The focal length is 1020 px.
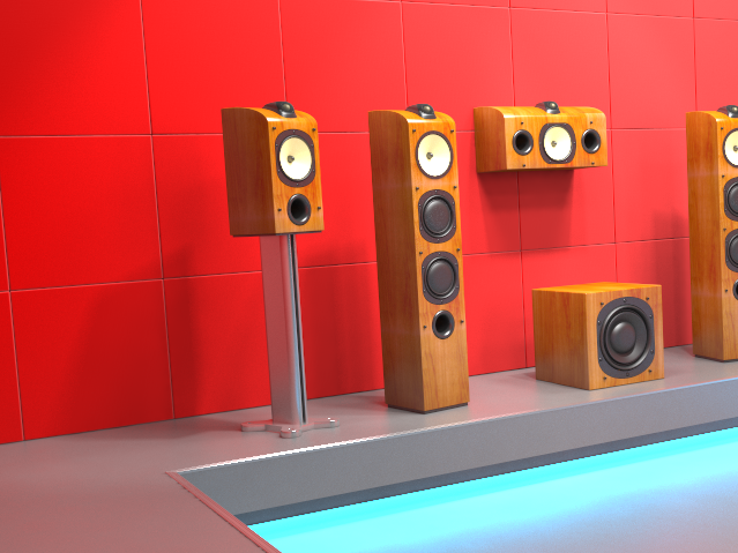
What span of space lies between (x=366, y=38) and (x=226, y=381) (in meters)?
1.40

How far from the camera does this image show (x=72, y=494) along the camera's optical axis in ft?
8.92

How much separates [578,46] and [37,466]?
275 centimetres

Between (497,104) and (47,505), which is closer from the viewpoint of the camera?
(47,505)

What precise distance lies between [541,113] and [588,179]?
51cm

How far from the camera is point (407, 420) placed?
338 cm

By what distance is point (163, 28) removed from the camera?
3.62m

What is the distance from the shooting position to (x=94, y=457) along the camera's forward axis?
314 cm

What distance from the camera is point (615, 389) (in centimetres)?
369

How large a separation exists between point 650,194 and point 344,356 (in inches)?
64.6

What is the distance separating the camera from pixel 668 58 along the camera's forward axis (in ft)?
15.0

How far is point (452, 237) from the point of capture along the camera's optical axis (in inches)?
138

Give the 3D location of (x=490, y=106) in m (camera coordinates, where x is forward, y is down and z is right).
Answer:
(4.06, -0.67, 0.48)

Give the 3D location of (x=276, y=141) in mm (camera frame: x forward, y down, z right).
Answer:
(3201, -416, -282)

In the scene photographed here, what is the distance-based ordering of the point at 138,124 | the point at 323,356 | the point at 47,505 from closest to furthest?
1. the point at 47,505
2. the point at 138,124
3. the point at 323,356

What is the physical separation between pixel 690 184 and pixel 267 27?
1863 mm

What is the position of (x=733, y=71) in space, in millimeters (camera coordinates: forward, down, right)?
(4752, -969, 1718)

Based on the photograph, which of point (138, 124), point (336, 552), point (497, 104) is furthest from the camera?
point (497, 104)

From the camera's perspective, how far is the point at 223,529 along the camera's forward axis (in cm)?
231

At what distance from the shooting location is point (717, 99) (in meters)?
4.71

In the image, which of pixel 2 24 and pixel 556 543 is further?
pixel 2 24

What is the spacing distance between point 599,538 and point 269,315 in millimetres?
1270

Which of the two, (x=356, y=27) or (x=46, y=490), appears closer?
(x=46, y=490)
